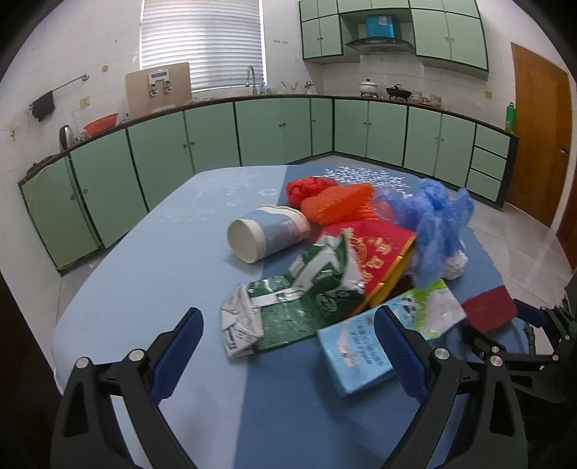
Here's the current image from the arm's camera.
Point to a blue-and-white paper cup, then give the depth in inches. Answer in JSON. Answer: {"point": null, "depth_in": null}
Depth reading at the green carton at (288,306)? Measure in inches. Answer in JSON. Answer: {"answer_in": 7.2}
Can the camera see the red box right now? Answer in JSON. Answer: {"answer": true}
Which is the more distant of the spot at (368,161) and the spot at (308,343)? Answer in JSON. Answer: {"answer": "spot at (368,161)"}
